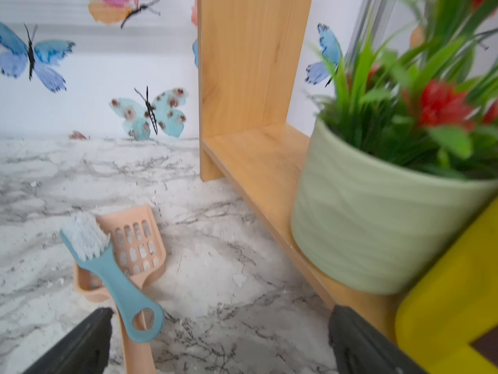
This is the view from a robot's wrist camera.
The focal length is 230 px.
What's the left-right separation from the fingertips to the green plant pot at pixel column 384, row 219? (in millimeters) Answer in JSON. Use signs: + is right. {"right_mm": 86}
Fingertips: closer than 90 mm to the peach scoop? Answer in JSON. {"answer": false}
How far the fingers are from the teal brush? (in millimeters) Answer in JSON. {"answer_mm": 155}
